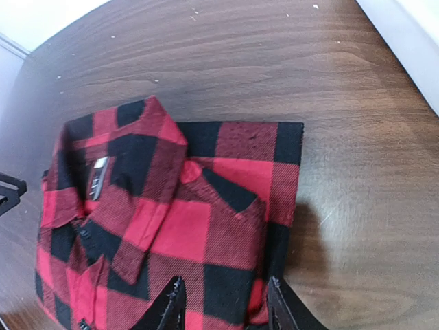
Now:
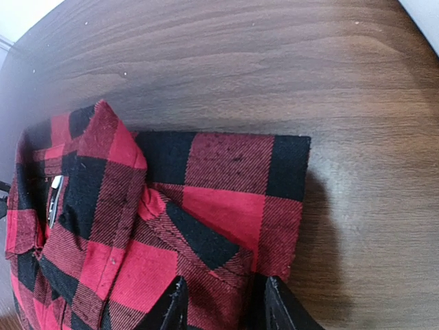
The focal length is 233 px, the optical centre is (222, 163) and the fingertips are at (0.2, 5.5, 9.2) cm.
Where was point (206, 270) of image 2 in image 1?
[232, 215]
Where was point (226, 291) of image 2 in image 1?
[247, 229]
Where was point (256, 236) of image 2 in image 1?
[267, 192]
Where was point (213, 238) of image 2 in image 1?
[238, 190]
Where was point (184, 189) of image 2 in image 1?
[214, 160]
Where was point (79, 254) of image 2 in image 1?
[129, 211]
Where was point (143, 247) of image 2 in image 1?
[183, 203]
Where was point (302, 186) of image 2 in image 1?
[299, 155]
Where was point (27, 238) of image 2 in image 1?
[67, 212]
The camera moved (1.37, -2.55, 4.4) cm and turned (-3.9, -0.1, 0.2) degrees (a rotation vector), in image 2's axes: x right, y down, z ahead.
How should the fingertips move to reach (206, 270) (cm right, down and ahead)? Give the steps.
Match in image 1: (232, 215)
Lens distortion: too large to triangulate
Depth ≈ 9.4 cm
Right of the camera ≈ -0.7 cm
Down from the camera ≈ 4.7 cm
Offset = (right, down, depth) − fingertips = (-0.7, 4.7, 9.4) − (0.2, 5.5, 9.2) = (-0.9, -0.8, 0.2) cm
Would the fingertips close on that exact spot? maybe
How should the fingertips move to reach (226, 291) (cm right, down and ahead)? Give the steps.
Match in image 1: (247, 229)
Lens distortion: too large to triangulate
Depth ≈ 9.1 cm
Right of the camera ≈ 0.1 cm
Down from the camera ≈ 5.5 cm
Offset = (right, down, depth) − fingertips = (0.1, 5.5, 9.1) − (0.2, 5.5, 9.2) = (-0.1, 0.0, -0.1) cm
Would the fingertips close on that exact spot? yes
